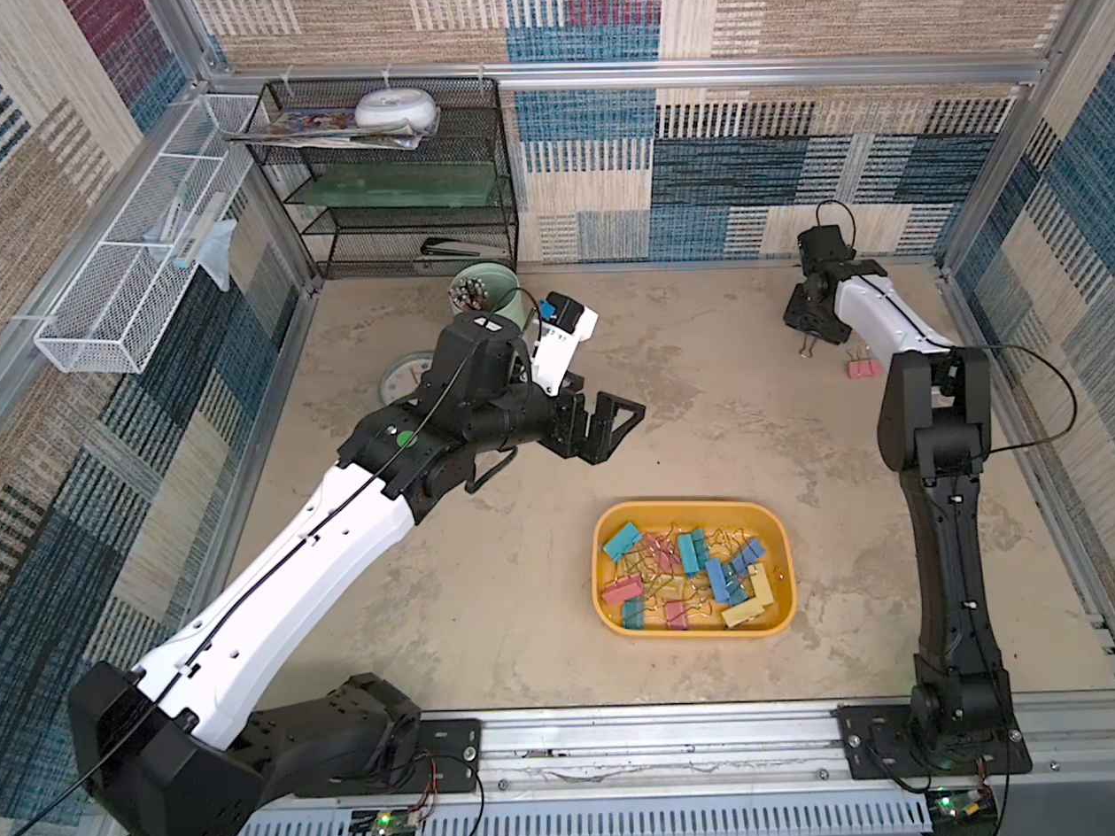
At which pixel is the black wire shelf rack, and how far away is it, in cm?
(380, 179), 100.2 cm
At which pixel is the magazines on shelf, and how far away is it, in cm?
(289, 126), 92.7 cm
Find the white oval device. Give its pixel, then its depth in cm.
(388, 109), 90.5 cm
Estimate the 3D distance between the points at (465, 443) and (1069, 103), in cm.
96.0
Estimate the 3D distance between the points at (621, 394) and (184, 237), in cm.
61.8
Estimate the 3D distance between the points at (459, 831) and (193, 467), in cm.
57.1
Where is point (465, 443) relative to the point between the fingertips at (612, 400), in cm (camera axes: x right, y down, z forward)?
-12.0, 1.5, -18.1
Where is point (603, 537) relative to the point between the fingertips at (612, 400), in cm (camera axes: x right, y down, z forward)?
-1.0, 19.3, 14.8
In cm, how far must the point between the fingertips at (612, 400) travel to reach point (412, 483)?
27.7
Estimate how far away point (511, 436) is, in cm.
60.2
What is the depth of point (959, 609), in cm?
66.7
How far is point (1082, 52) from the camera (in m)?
0.919
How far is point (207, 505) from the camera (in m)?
0.960
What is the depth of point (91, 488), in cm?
74.6
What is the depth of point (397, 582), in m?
0.879
